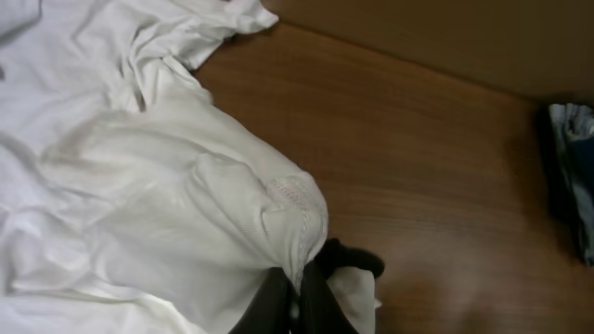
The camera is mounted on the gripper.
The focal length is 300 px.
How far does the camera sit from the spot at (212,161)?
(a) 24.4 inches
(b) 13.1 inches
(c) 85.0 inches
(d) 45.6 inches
(b)
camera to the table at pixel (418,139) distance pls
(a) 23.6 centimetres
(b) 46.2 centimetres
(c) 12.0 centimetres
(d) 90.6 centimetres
(b)
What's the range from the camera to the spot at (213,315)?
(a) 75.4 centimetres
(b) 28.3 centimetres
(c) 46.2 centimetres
(b)
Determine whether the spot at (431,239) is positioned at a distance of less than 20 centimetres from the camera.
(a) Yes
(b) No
(b)
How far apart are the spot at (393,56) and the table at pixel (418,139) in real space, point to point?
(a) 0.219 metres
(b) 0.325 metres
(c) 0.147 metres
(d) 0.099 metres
(c)
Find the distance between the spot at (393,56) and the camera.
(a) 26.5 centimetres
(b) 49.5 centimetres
(b)
